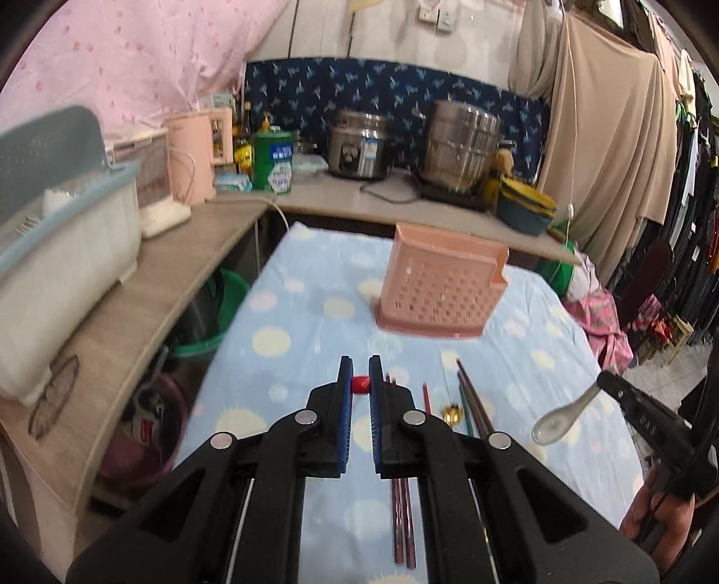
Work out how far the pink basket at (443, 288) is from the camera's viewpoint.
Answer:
I'd say 14.3 inches.
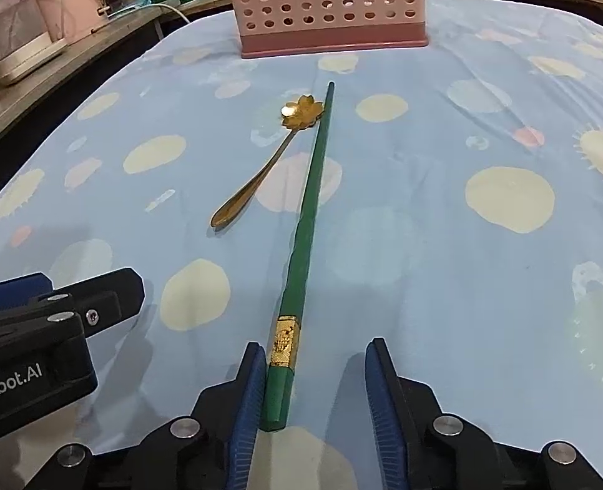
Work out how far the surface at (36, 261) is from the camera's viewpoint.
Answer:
I'd say 7.8 inches.
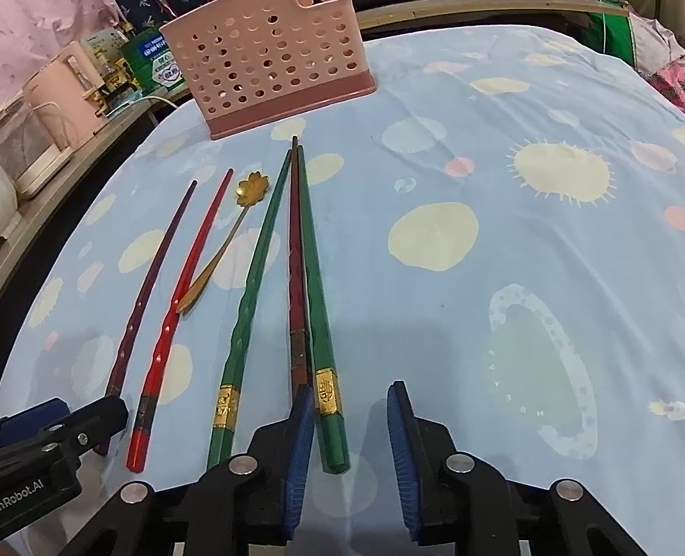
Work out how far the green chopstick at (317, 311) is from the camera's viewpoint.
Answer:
I'd say 6.3 inches.
